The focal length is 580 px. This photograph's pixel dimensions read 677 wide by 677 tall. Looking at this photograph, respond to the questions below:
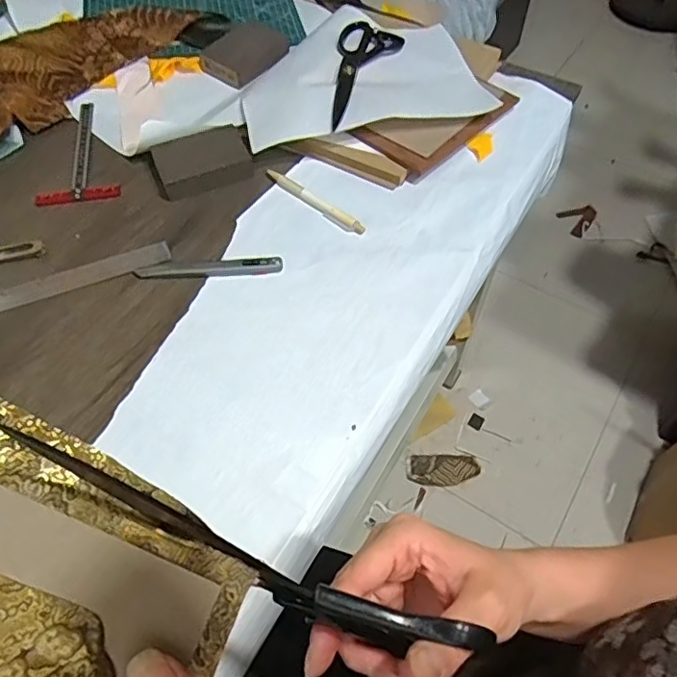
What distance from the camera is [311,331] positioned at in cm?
52.3

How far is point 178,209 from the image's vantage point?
0.613 metres

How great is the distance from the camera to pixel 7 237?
1.941 ft

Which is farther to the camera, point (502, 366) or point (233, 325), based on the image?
point (502, 366)

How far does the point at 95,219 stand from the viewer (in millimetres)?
612

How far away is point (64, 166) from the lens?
65.0 cm

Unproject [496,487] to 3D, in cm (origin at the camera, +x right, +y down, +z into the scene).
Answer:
(32.3, 30.3, 117.9)

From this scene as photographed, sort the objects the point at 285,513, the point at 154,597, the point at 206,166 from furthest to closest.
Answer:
the point at 206,166 → the point at 285,513 → the point at 154,597

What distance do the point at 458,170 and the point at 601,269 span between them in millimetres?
1012

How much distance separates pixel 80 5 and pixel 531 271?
113.2 cm

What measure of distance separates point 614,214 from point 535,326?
44.5 cm

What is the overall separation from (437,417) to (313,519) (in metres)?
0.859

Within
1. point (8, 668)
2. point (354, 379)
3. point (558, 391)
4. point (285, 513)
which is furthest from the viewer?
point (558, 391)

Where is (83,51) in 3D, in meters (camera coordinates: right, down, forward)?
(-0.329, -0.370, 0.746)

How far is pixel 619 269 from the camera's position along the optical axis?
148.9 centimetres

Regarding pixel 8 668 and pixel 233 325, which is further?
pixel 233 325

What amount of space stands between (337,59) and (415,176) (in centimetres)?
20.8

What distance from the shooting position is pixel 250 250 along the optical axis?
582 mm

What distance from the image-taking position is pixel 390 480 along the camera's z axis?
118.8 cm

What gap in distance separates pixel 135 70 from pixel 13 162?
19.8cm

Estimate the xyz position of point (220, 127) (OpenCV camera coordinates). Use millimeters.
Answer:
(-135, -241, 661)

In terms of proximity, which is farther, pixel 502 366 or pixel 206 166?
pixel 502 366

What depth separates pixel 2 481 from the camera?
198mm
